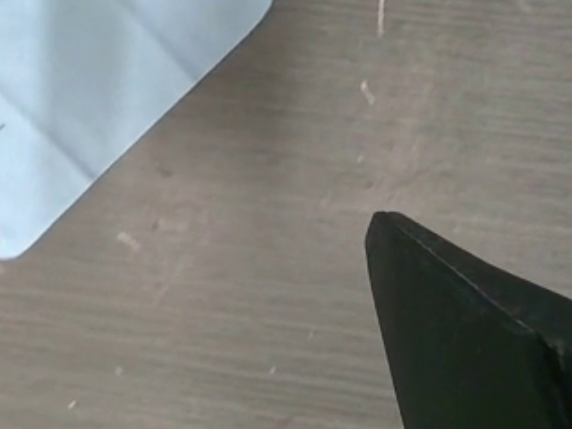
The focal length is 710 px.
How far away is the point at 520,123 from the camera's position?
240 millimetres

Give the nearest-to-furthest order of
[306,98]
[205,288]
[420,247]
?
[420,247]
[306,98]
[205,288]

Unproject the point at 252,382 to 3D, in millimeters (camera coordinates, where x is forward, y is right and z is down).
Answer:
(268, -13, 61)

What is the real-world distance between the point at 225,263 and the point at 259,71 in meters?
0.07

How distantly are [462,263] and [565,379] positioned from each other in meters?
0.04

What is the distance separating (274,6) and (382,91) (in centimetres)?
4.5

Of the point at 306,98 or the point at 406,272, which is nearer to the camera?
the point at 406,272

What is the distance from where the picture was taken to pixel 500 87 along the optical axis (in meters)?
0.24

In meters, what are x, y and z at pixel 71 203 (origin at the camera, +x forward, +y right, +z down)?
(0.240, -0.074, -0.004)

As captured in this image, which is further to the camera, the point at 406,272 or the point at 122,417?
the point at 122,417

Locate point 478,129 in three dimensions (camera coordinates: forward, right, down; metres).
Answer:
(0.240, 0.062, -0.028)

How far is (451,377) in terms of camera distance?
0.11 meters

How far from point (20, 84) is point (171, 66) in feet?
0.17

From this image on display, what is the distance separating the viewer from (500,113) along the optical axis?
0.24 m

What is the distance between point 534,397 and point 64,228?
189 millimetres

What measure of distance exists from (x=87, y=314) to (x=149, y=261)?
0.102 feet

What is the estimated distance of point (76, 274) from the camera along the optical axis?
0.818 feet

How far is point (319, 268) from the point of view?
254 mm

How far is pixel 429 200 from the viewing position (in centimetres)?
24.7

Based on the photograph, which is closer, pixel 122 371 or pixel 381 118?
pixel 381 118

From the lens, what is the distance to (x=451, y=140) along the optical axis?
24.1cm

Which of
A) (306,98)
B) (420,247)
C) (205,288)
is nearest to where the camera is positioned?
(420,247)

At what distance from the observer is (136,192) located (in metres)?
0.24
